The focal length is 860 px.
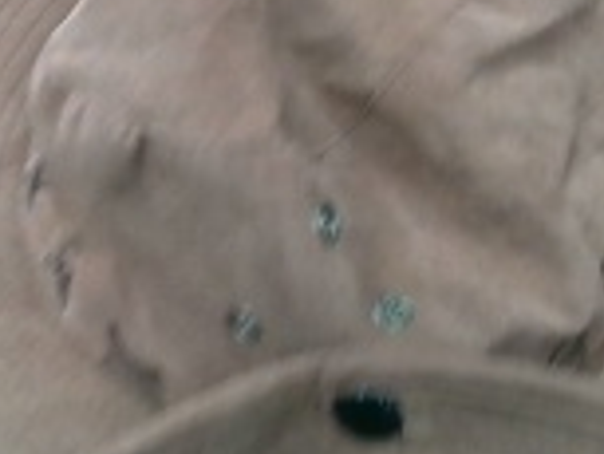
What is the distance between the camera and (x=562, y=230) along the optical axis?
19.6 cm

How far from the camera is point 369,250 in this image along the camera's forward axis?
0.194 meters

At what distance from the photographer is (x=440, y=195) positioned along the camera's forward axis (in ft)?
0.638

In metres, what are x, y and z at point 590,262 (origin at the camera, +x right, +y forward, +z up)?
(0.063, 0.202, -0.007)

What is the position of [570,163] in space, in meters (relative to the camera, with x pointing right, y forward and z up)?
(0.059, 0.202, 0.015)

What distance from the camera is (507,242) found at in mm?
196

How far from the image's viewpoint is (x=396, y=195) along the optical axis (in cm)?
19.6

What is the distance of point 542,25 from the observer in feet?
0.645

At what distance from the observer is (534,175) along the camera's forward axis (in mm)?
193

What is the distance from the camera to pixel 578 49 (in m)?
0.204

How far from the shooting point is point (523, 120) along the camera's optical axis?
194mm

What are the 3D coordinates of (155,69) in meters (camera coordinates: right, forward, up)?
(-0.032, 0.181, 0.034)
